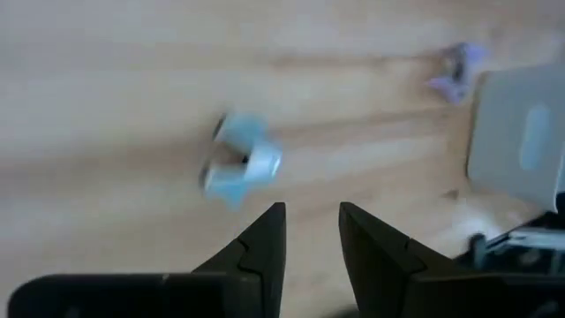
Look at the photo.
(1) From the camera, how far is the bench at pixel (106, 106) (centimeters)?
Solution: 14.8
(2) From the camera, how far is the surface at (487, 185) (centimeters)?
Solution: 28.9
(3) From the camera, how far is the surface at (64, 66) (centimeters)?
Solution: 13.6
(4) From the camera, how far is the surface at (432, 262) (centimeters)?
Solution: 6.2
(5) From the camera, how far is the surface at (145, 145) (centimeters)?
Solution: 16.1
(6) From the camera, how far is the surface at (309, 46) (centimeters)?
Solution: 19.5
(7) How far off is the surface at (86, 179) from whoever took this picture (centimeters)?
Solution: 15.1
